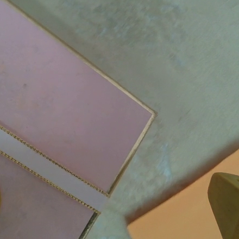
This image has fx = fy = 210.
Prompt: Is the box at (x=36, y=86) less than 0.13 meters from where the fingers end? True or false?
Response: true

